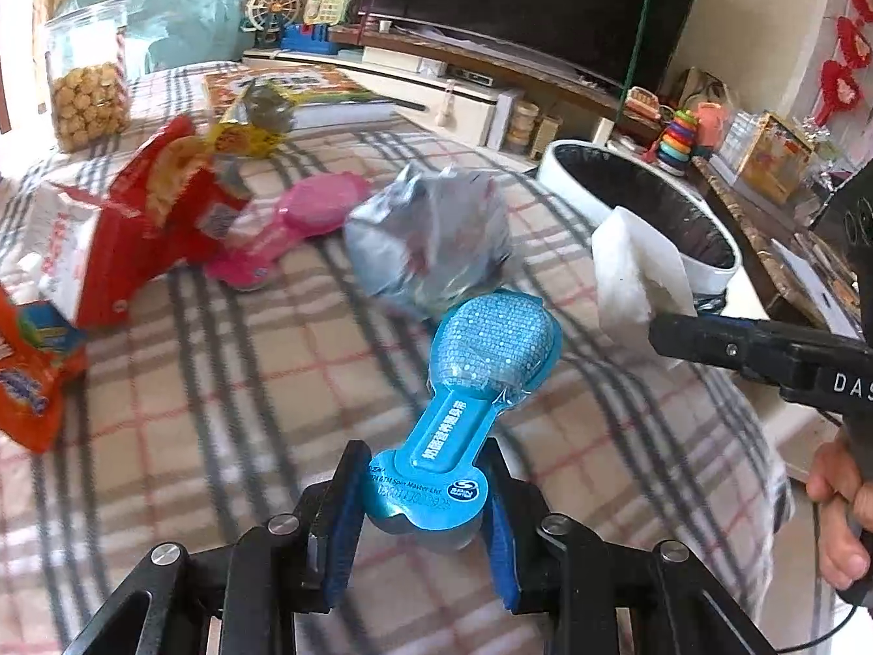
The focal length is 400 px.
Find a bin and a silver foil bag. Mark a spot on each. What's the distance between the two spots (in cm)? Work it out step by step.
Bin: at (647, 208), depth ≈ 37.3 cm
Silver foil bag: at (431, 241), depth ≈ 14.2 cm
Gap across the image ≈ 27.3 cm
Depth gap = 37.3 - 14.2 = 23.1 cm
Total distance = √(gap across the image² + depth gap²) = √(27.3² + 23.1²) = 35.8 cm
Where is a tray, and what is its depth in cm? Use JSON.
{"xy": [634, 273], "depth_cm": 15.5}
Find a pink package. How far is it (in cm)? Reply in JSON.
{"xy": [301, 221], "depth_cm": 19.0}
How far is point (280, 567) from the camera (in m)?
0.067
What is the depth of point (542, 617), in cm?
10.7
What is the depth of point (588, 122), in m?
1.256
